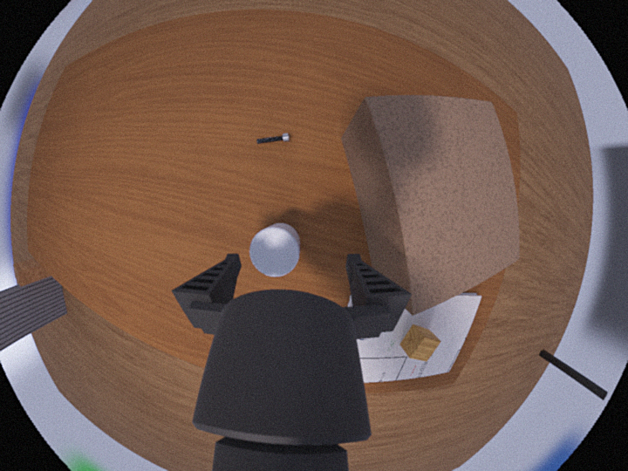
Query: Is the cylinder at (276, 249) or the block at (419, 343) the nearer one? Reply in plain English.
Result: That's the cylinder.
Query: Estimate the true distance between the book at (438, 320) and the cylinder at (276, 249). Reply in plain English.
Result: Approximately 21.9 cm.
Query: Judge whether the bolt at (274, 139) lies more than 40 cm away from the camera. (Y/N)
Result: N
